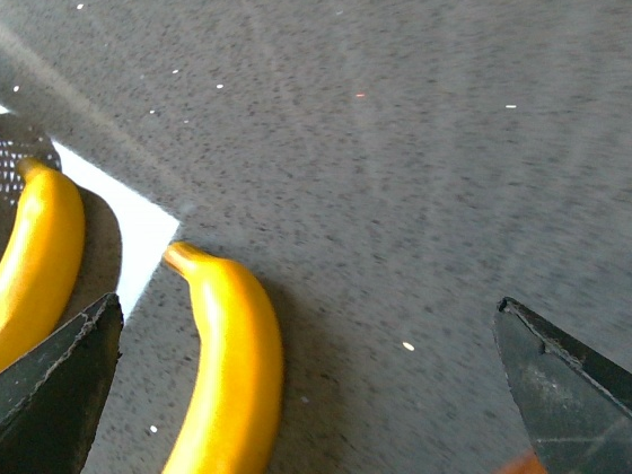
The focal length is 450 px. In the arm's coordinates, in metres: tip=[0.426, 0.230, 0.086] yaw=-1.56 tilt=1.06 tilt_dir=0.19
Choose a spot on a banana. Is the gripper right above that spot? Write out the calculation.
Banana: pixel (20, 305)
Going straight down, the gripper lands at: (367, 387)
Gap right in the picture ≈ -0.180 m
Gap up in the picture ≈ 0.042 m
Picture right, in the arm's axes = (cos(yaw), sin(yaw)) = (cos(-1.56), sin(-1.56)) = (0.011, -1.000)
Picture up, in the arm's axes = (-sin(yaw), cos(yaw)) = (1.000, 0.011)
Move = gap right · picture right + gap up · picture up = -0.180 · (0.011, -1.000) + 0.042 · (1.000, 0.011) = (0.040, 0.180) m
New position = tip + move = (0.426, 0.230) + (0.040, 0.180) = (0.466, 0.410) m
Length of the move = √(0.040² + 0.180²) = 0.184 m
Lined up (within 0.02 m)? 0.184 ≥ 0.02, so no
